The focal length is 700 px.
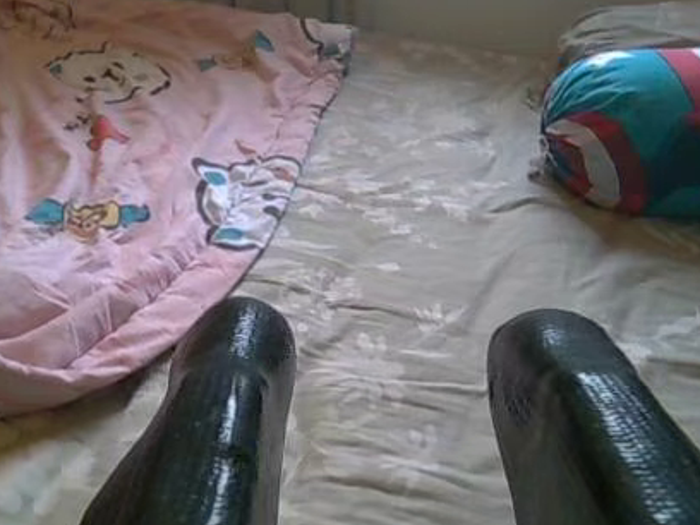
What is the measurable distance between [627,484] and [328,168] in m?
0.816

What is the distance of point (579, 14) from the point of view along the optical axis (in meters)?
1.248

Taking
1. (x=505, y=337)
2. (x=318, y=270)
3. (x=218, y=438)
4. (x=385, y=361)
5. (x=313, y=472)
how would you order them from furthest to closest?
(x=318, y=270) > (x=385, y=361) > (x=313, y=472) > (x=505, y=337) > (x=218, y=438)

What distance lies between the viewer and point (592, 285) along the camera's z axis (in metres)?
0.716

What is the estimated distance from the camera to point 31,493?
43.7 centimetres

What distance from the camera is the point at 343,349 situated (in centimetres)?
59.6

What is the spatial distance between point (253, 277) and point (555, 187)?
0.429 m

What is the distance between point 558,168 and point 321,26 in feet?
1.597

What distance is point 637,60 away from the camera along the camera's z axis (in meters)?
0.811

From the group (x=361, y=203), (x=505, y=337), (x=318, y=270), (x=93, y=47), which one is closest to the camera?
(x=505, y=337)

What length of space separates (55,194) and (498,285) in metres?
0.462

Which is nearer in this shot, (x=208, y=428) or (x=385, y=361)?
(x=208, y=428)

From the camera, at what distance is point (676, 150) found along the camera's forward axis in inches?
30.48

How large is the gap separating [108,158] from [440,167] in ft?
1.346

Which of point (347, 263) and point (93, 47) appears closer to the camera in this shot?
point (347, 263)

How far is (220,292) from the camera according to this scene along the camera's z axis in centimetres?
62.4

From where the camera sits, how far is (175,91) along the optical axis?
0.965 m

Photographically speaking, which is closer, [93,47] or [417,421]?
[417,421]

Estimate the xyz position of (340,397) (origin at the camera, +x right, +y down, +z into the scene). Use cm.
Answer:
(-0.9, 10.9, 54.8)

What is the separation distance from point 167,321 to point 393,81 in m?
0.689

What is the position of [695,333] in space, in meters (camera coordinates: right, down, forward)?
(0.335, 0.070, 0.665)

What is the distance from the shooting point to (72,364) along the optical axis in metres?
0.513

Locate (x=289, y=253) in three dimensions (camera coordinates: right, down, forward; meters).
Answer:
(-0.065, -0.009, 0.709)
